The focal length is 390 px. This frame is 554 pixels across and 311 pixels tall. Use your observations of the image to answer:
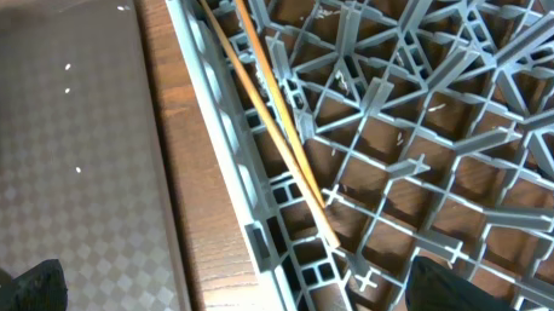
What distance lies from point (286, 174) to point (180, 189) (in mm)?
99

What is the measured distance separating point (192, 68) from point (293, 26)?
128mm

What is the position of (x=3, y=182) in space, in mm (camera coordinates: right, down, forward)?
(-273, 27, 365)

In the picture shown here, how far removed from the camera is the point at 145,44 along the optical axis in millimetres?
367

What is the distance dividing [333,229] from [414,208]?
69 mm

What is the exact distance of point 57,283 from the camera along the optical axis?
0.260ft

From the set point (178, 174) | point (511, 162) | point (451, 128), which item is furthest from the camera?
point (178, 174)

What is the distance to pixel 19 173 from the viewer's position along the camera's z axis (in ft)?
1.194

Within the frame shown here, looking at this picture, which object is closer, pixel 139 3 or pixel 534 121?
pixel 534 121

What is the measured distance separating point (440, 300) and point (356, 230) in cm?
24.8

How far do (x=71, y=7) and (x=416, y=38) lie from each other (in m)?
0.328

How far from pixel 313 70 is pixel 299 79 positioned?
17 millimetres

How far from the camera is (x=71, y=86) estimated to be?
0.368 metres

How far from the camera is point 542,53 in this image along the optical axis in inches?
12.29

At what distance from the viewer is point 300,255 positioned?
32.2cm

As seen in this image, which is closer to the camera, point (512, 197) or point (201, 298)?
point (512, 197)

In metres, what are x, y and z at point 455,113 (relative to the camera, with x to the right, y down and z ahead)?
(0.140, -0.034, 0.324)

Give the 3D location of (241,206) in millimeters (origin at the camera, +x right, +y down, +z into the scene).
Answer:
(-22, 31, 239)

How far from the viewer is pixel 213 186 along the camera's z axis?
345mm

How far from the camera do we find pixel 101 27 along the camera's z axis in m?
0.371

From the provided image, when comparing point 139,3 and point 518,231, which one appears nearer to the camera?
point 518,231

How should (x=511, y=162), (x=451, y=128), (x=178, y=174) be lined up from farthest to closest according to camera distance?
1. (x=178, y=174)
2. (x=451, y=128)
3. (x=511, y=162)

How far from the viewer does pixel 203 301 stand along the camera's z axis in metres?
0.335
